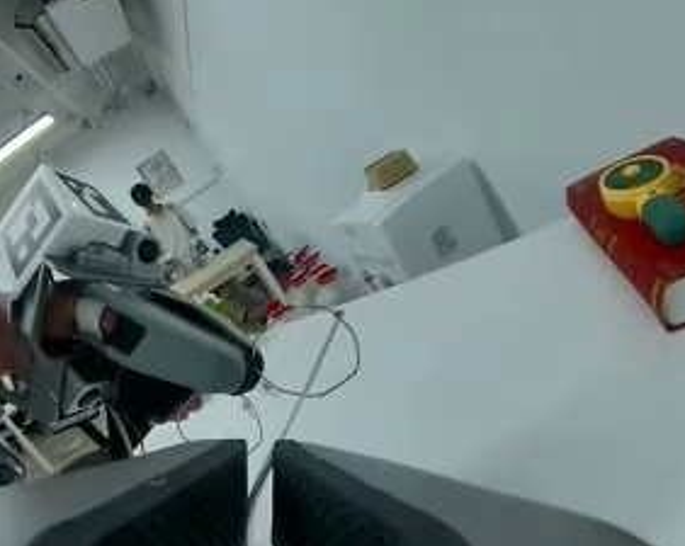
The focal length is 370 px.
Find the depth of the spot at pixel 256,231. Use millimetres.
The spot at pixel 256,231 sits about 4232 millimetres away.
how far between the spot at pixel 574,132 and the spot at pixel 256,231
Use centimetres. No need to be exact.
It's about 393 centimetres.
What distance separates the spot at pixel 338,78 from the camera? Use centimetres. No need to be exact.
Its depth is about 109 centimetres.
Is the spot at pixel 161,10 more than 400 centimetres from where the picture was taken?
No
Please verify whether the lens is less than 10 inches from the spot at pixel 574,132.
No
